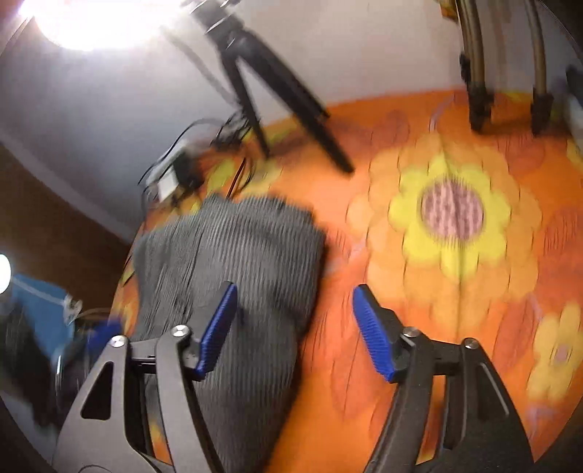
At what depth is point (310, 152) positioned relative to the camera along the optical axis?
0.224m

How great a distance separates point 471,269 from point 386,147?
0.125 meters

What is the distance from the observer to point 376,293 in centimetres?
12.7

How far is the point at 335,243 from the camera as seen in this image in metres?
0.160

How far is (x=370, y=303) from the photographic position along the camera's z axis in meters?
0.094

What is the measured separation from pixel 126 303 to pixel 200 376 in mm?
392

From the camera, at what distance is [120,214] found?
3.595 ft

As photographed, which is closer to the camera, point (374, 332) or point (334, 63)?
point (374, 332)

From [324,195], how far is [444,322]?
0.134 meters

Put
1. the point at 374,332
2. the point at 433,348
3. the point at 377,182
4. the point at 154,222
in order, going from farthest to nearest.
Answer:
the point at 154,222 → the point at 377,182 → the point at 374,332 → the point at 433,348

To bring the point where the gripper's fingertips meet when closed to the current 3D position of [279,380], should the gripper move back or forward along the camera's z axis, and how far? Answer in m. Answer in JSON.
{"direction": "back", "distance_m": 0.021}

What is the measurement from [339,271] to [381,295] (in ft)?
0.110

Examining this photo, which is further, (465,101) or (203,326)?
(465,101)

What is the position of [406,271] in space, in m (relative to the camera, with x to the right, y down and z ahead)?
(0.069, 0.025, 0.124)

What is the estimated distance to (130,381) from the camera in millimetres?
50

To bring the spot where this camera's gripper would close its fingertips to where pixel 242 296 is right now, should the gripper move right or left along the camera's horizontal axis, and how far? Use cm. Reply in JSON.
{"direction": "left", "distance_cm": 3.0}

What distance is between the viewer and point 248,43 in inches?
4.56

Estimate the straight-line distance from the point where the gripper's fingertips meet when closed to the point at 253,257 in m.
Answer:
0.033

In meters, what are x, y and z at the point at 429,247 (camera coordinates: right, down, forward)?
(0.085, 0.011, 0.122)

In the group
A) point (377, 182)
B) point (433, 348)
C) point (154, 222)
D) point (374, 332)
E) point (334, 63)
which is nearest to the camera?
point (433, 348)

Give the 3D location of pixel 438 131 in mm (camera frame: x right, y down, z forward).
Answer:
(130, -88, 154)

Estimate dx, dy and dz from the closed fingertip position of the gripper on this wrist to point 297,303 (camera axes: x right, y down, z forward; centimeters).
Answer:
(0.2, 0.8, 0.4)

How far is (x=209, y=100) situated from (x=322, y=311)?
0.317 metres

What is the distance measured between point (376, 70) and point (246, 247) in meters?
0.228

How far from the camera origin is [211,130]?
1.081 ft

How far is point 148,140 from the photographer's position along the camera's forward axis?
391 mm

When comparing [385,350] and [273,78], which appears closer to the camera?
[385,350]
